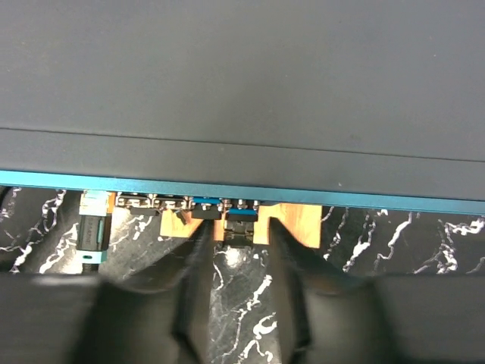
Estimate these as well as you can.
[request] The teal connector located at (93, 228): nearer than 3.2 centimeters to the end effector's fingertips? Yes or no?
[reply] no
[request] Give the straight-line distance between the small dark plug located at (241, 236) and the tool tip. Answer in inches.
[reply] 0.4 inches
